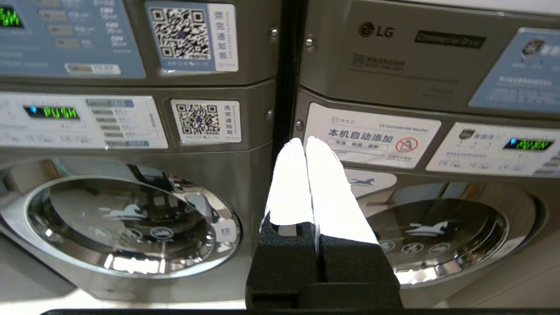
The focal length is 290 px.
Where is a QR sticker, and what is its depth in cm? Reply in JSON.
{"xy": [207, 118], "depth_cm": 44.8}
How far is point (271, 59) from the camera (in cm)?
40.0
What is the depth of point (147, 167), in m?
0.518
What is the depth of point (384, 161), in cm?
48.2
